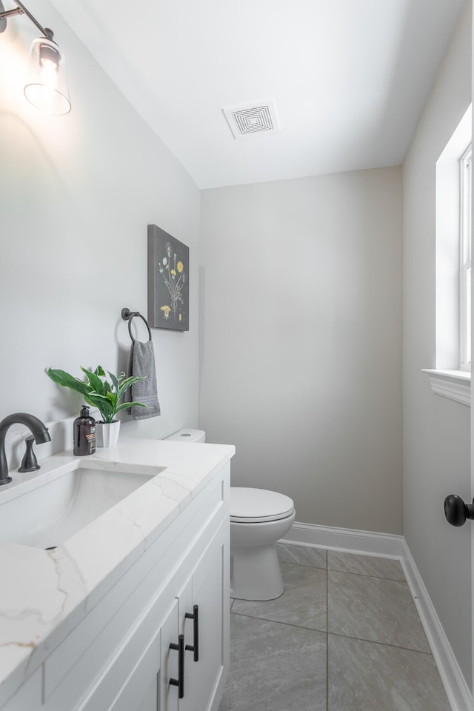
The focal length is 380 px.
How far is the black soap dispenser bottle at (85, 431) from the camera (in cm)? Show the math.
Edge pixels: (84, 405), (84, 456)
True size ≈ 16.6 cm
Size in the image = 456 - 405 = 51 px
Distance = focal length · true size / size in the image = 380 · 16.6 / 51 = 123.7 cm
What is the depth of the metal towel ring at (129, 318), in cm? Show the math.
Edge pixels: (122, 308), (150, 341)
True size ≈ 19.0 cm
Size in the image = √((150 - 122)² + (341 - 308)²) = 43 px
Distance = focal length · true size / size in the image = 380 · 19.0 / 43 = 167.9 cm
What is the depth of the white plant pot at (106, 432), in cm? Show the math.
Edge pixels: (102, 421), (102, 448)
True size ≈ 9.5 cm
Size in the image = 448 - 421 = 27 px
Distance = focal length · true size / size in the image = 380 · 9.5 / 27 = 133.7 cm
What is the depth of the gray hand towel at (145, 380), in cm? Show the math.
Edge pixels: (136, 340), (144, 419)
True size ≈ 35.4 cm
Size in the image = √((144 - 136)² + (419 - 340)²) = 79 px
Distance = focal length · true size / size in the image = 380 · 35.4 / 79 = 170.3 cm
